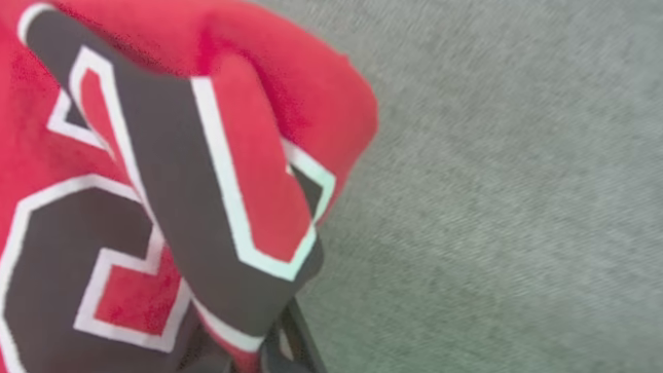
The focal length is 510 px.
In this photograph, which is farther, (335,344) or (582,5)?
(582,5)

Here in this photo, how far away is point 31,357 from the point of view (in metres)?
0.08

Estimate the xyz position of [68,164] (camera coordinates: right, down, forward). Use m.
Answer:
(-0.048, -0.004, 0.088)

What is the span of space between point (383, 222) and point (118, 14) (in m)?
0.08

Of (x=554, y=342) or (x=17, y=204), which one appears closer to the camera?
(x=17, y=204)

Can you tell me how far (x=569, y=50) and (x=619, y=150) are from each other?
0.100 feet

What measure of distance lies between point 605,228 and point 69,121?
0.427ft

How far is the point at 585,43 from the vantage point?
15.6cm

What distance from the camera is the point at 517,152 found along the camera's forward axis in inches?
5.72

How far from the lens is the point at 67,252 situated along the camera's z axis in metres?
0.09

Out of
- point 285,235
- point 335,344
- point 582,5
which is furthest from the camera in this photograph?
point 582,5

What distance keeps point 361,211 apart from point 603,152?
65 millimetres

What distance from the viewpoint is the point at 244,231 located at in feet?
0.24

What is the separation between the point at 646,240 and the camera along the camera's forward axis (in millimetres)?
142

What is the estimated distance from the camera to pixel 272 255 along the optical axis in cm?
7.6

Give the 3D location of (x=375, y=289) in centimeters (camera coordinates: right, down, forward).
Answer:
(1.1, 2.7, 13.4)

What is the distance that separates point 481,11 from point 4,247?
139mm

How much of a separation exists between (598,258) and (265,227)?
0.10 m

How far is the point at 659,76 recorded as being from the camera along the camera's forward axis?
0.508ft

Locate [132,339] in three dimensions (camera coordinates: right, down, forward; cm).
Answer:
(-3.6, 2.8, 8.8)

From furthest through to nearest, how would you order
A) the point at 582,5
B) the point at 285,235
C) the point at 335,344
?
the point at 582,5 → the point at 335,344 → the point at 285,235

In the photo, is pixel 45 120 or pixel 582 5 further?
pixel 582 5

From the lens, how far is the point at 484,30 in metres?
0.15
